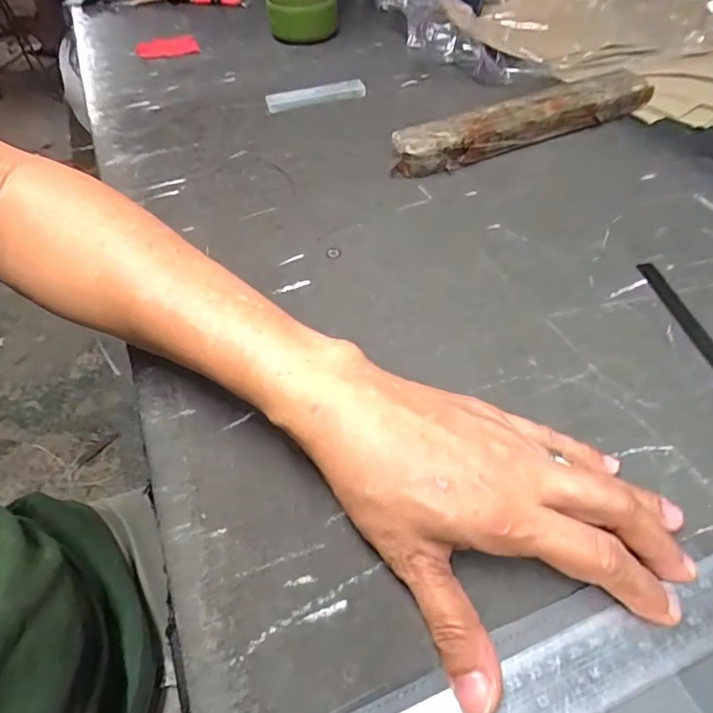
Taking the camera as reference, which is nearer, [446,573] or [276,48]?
[446,573]

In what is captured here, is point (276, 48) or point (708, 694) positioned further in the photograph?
point (276, 48)

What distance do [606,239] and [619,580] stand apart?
0.896 ft

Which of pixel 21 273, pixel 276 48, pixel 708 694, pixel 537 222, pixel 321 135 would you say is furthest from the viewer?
pixel 276 48

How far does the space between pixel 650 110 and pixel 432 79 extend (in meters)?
0.244

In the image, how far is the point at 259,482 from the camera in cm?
26.0

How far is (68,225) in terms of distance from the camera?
0.841 feet

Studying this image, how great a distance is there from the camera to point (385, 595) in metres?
0.222

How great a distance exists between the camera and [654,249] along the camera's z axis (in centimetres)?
36.7

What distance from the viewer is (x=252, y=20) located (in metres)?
0.756

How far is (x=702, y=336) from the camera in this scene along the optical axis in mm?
313

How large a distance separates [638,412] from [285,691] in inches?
9.20

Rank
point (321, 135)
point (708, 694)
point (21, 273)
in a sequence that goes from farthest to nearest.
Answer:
point (321, 135), point (21, 273), point (708, 694)

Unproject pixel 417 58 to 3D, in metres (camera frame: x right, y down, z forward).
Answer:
(0.070, -0.344, 0.557)

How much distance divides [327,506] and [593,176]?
0.369m

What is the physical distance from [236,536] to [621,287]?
304mm

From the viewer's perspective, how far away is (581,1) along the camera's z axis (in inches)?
29.24

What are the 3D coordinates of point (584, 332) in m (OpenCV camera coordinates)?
(0.152, -0.016, 0.319)

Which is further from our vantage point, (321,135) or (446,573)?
(321,135)

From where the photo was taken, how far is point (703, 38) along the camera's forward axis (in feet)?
2.040

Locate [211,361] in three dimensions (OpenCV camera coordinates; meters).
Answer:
(-0.070, 0.002, 0.231)

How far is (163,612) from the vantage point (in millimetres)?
416

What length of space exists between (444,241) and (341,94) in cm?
28.1
